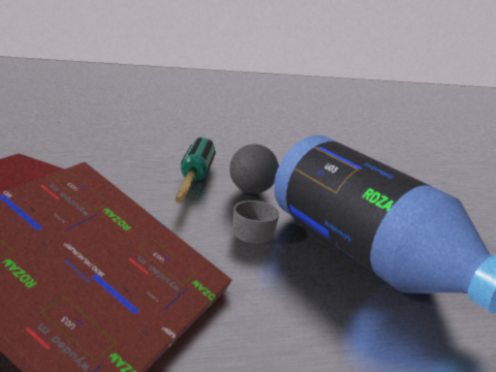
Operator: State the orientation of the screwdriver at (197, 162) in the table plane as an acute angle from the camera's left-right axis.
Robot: 86°
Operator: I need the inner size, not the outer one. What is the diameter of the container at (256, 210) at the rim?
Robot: 3.1cm
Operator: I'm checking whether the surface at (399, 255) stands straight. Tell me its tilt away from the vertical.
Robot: 4°
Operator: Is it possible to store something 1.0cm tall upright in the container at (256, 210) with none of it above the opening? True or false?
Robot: true
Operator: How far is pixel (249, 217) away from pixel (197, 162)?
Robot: 8.2cm
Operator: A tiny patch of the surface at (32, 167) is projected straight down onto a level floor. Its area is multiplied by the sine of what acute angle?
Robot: 90°
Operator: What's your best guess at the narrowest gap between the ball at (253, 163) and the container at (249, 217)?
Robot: 3.7cm
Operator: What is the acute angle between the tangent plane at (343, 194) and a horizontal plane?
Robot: 59°
